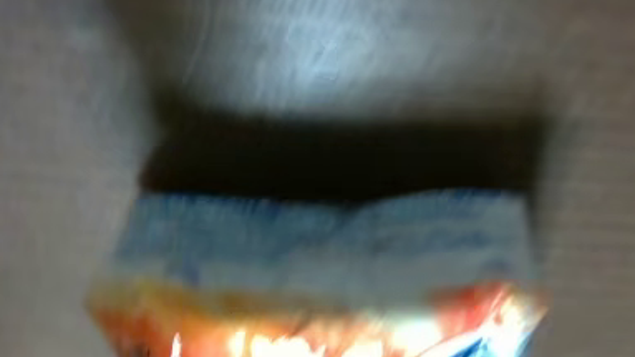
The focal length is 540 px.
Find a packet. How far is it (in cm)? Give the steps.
Pixel: (322, 321)
Endpoints: (93, 317), (543, 312)
Size in pixels = sqrt((543 - 93)**2 + (317 - 312)**2) = 450 px
Physical size ~ 7.0 cm
Distance from the camera = focal length * physical size / size in pixels = 540 * 7.0 / 450 = 8.4 cm
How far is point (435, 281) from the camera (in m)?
0.081
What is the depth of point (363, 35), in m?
0.076
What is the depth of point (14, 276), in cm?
12.0
